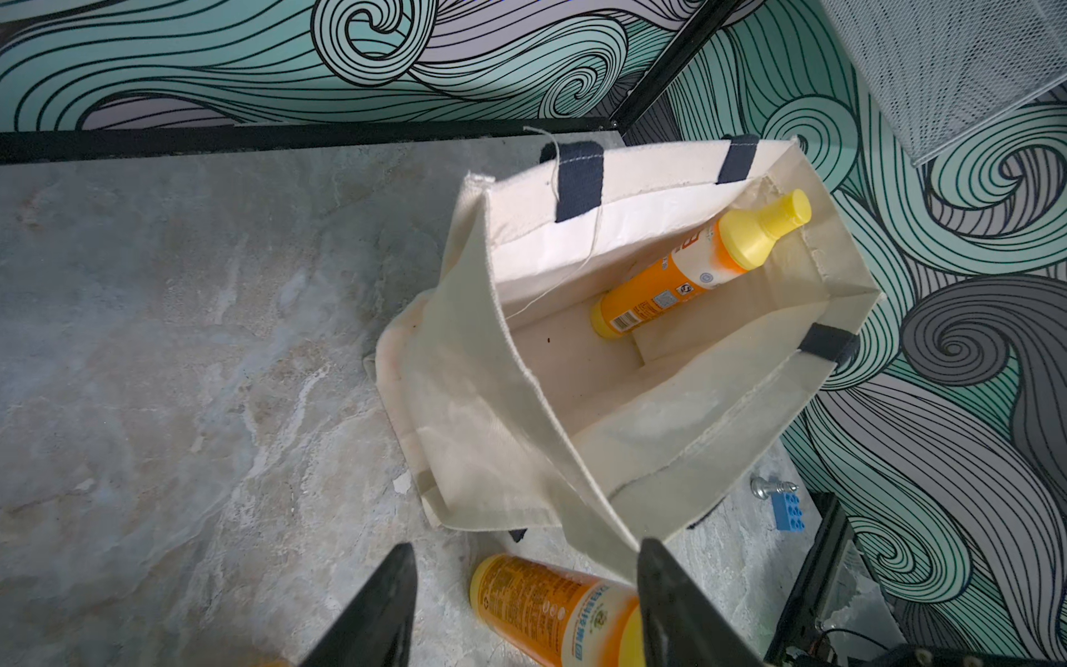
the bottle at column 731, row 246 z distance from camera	13 in
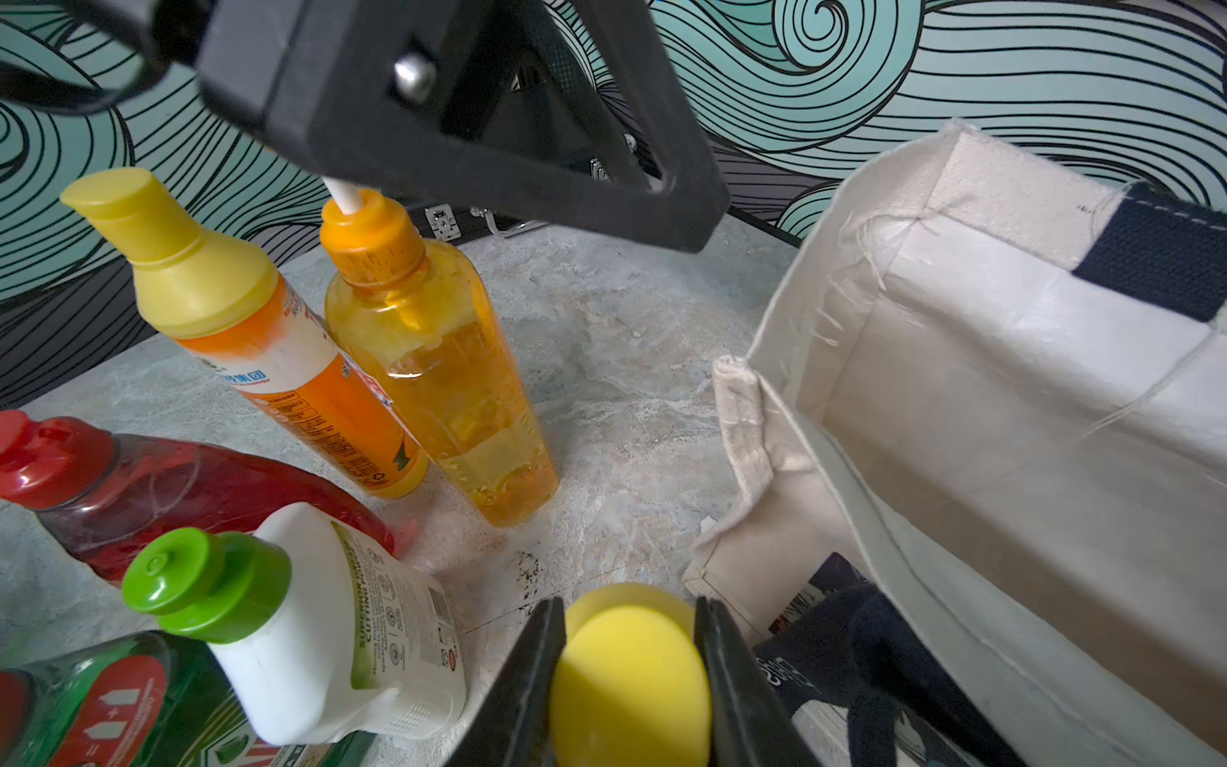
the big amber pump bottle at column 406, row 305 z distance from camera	7 in
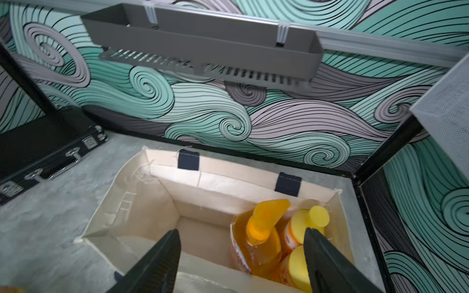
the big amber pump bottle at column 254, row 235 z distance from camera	9 in
